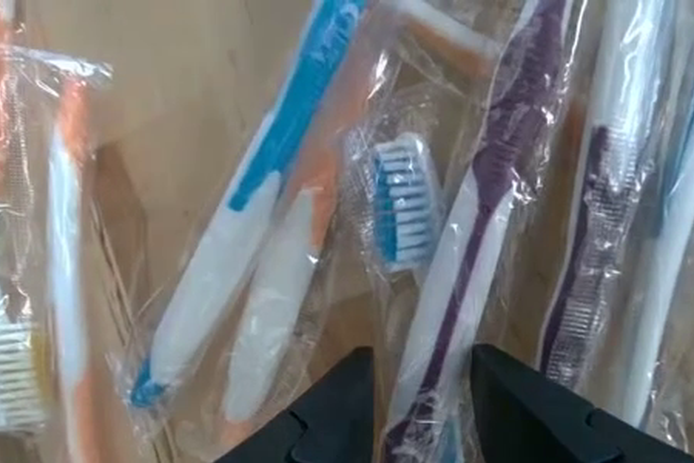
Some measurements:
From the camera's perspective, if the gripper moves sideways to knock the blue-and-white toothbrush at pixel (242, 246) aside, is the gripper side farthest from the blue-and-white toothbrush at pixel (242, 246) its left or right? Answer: right
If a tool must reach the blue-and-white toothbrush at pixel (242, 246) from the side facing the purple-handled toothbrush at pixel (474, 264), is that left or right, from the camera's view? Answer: right
